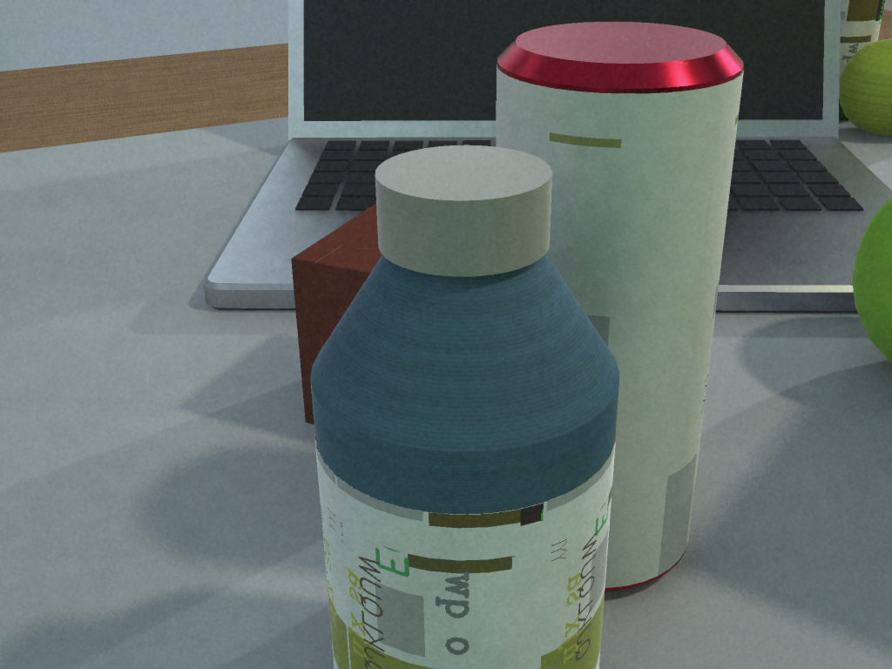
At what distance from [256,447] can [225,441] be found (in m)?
0.011

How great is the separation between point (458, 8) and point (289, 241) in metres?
0.213

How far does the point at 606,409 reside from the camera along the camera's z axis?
179mm

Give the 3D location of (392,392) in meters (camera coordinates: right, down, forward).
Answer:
(-0.009, 0.010, 0.171)

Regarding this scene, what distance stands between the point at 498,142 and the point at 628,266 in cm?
4.0

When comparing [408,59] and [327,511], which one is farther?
[408,59]

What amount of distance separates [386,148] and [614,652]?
1.234 ft

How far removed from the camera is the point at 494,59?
23.10 inches

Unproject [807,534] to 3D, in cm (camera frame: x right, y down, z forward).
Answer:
(10.0, 5.5, 28.4)

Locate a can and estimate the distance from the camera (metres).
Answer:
[636, 239], 0.216 metres

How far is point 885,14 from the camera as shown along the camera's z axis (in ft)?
16.770

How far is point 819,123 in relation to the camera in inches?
22.88

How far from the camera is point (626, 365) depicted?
22.9 cm

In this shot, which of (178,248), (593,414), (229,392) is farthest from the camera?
(178,248)

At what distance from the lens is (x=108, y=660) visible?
0.245 metres

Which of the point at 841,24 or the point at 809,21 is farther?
the point at 841,24

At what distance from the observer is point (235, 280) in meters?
0.414

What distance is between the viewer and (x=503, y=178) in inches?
6.75
